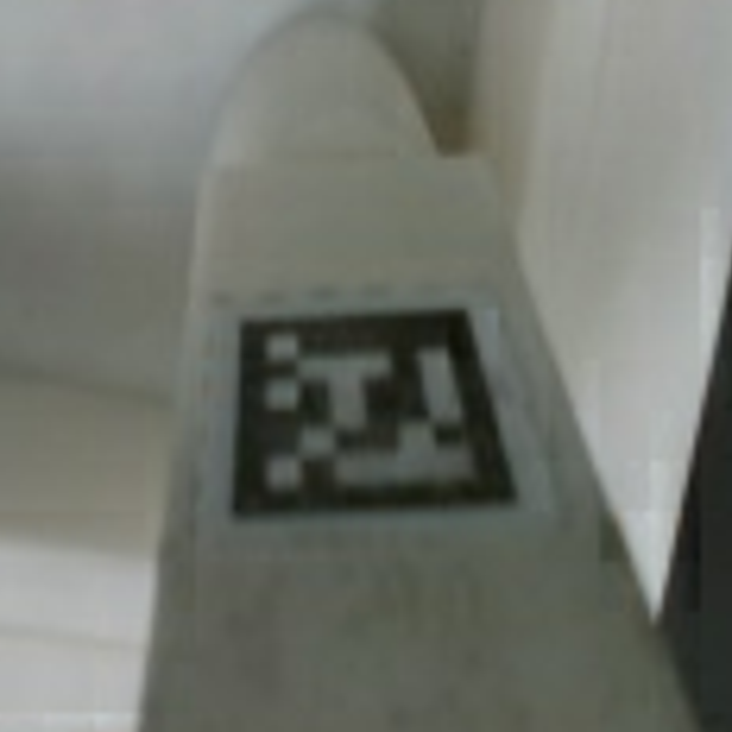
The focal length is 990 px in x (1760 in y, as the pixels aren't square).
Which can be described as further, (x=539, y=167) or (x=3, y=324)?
(x=3, y=324)

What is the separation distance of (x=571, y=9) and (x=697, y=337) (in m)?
0.029

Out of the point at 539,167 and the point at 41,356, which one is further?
the point at 41,356

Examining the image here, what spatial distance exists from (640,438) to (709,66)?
0.089ft

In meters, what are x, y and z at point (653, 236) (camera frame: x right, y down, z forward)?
(0.034, -0.009, 0.121)

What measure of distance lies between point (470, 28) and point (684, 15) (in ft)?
0.108

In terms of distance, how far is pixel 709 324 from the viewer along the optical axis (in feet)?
0.408

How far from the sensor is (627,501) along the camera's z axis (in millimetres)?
129

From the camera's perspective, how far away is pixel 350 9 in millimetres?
136

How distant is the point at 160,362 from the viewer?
144 millimetres

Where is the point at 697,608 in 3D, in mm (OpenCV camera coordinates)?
(55, 23, 170)

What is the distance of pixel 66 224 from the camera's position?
137 mm

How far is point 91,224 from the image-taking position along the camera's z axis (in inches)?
5.42

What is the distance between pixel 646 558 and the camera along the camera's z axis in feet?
0.433

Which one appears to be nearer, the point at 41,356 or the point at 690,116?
the point at 690,116

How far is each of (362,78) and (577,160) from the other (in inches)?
1.11

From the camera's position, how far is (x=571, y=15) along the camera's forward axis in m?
0.113

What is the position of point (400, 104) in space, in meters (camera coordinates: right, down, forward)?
(0.004, -0.019, 0.128)

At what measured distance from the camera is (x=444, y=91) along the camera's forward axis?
14.1 centimetres

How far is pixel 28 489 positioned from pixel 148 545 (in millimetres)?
16

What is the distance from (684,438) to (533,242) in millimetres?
26
